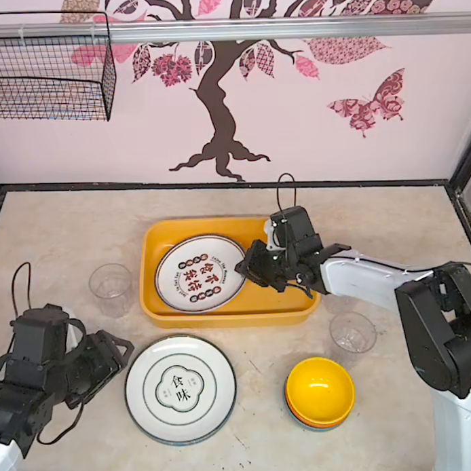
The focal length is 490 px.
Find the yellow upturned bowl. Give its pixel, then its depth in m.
(319, 393), 0.873 m
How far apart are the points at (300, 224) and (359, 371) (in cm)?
32.7
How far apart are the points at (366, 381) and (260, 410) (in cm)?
20.5
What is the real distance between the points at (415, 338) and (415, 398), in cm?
39.6
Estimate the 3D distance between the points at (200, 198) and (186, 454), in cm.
59.8
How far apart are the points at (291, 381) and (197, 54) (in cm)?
66.7
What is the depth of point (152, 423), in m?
0.85
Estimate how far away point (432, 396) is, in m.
0.61
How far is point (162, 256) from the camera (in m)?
1.07
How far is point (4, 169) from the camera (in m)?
1.29
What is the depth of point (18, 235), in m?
1.16
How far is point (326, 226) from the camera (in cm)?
116.1
